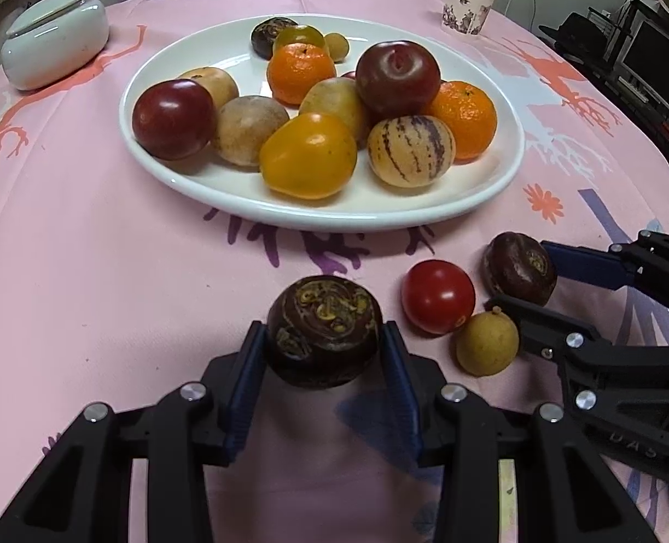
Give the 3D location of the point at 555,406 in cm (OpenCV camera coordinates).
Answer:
(5.7, 3.6, 6.8)

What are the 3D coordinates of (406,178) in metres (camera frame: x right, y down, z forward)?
(0.033, -0.042, 0.146)

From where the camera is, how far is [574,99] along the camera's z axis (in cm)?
28.3

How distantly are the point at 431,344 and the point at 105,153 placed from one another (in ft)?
0.700

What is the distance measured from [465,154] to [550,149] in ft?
0.411

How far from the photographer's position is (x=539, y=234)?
175 mm

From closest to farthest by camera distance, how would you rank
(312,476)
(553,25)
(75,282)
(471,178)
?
(312,476) < (75,282) < (471,178) < (553,25)

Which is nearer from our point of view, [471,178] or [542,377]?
[542,377]

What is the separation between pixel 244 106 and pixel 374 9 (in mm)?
342

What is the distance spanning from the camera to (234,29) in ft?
0.729

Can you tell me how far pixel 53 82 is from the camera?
0.216 meters

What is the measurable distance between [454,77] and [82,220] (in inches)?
11.05

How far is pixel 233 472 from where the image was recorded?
10.1 centimetres

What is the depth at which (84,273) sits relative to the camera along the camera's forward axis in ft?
0.417

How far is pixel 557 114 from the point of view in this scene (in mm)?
259

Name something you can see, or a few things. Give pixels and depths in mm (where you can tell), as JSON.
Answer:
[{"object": "dark brown mangosteen", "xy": [323, 329], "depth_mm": 108}, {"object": "paper cup", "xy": [470, 5], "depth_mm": 290}, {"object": "white lidded ceramic jar", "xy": [53, 39]}]

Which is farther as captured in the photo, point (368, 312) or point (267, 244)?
point (267, 244)

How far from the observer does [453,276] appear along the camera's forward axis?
12.4 centimetres
